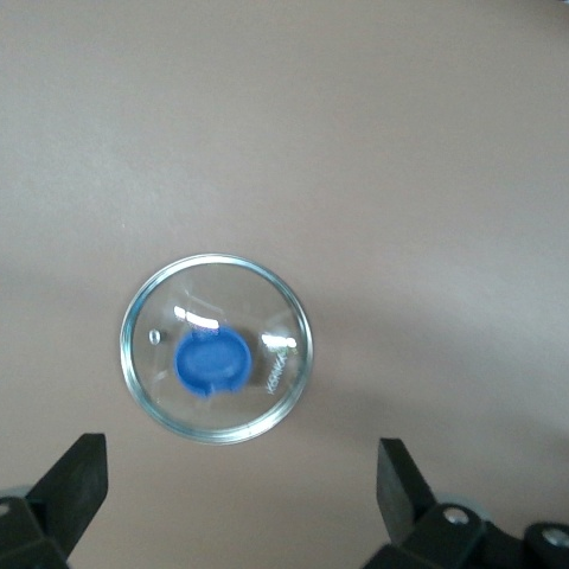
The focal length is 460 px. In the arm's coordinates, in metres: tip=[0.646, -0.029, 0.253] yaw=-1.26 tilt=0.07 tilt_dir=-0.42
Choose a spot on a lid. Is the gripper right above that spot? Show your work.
Lid: pixel (216, 343)
Spot straight below the gripper: (248, 357)
Offset right in the picture: about -0.026 m
Offset up in the picture: about 0.011 m
Picture right, in the arm's axes = (cos(yaw), sin(yaw)) = (cos(-1.26), sin(-1.26)) = (0.306, -0.952)
Picture up, in the arm's axes = (-sin(yaw), cos(yaw)) = (0.952, 0.306)
Move = offset right * picture right + offset up * picture up = -0.026 * (0.306, -0.952) + 0.011 * (0.952, 0.306) = (0.003, 0.028) m
New position = tip + move = (0.646, -0.029) + (0.003, 0.028) = (0.649, -0.001) m
Distance to move = sqrt(0.003^2 + 0.028^2) = 0.028 m
Lined up (within 0.02 m)? 0.028 >= 0.02, so no
